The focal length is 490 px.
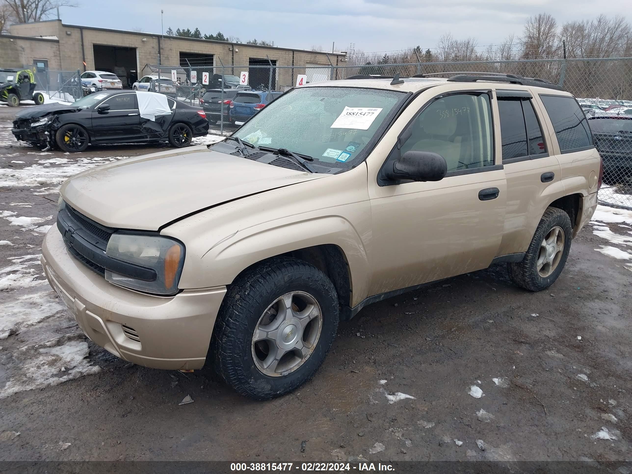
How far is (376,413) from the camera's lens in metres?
2.79

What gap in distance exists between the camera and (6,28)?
5753 cm

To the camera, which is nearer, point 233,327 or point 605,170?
point 233,327

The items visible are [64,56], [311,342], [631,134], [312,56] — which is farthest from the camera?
[312,56]

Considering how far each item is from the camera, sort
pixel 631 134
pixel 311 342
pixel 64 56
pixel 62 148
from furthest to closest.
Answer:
pixel 64 56
pixel 62 148
pixel 631 134
pixel 311 342

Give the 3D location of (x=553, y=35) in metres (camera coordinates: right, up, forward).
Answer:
(10.31, 8.74, 21.12)

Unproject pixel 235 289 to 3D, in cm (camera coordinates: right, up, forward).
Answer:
(-41, -27, 252)

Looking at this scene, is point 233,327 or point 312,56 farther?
point 312,56

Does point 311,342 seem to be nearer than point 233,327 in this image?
No

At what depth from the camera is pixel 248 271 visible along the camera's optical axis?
2609mm

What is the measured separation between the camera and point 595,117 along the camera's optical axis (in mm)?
9984

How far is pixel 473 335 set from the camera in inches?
149

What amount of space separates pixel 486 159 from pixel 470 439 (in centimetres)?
203

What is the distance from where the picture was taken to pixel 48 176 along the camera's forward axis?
8891mm

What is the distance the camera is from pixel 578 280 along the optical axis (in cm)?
511

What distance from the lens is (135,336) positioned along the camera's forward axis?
2375 mm

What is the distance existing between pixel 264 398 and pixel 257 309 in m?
0.59

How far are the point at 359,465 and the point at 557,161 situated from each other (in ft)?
10.6

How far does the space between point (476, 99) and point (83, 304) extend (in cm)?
304

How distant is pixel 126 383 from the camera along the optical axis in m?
2.96

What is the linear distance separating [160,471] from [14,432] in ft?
2.76

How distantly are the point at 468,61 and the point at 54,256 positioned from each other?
8.92m

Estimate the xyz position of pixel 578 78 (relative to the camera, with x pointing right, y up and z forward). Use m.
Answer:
(5.61, 3.38, 10.39)
